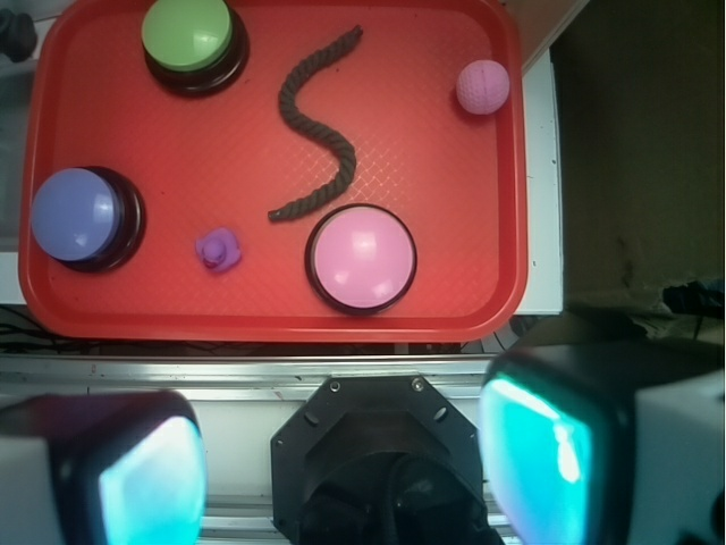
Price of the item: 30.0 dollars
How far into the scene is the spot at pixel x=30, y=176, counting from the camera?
Approx. 28.4cm
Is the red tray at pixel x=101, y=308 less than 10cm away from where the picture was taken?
No
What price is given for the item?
30.0 dollars
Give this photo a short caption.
Gripper's view of assorted objects on a tray
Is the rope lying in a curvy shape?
Yes, it bends in an S-like curve.
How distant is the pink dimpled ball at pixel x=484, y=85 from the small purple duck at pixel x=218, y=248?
Approx. 23.4cm
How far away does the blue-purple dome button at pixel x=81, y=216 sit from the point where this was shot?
Approx. 26.6cm
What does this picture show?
A red tray seen from above holds three dome buttons, a dark piece of rope, a pink ball and a small purple object, with parts of a gripper at the bottom edge.
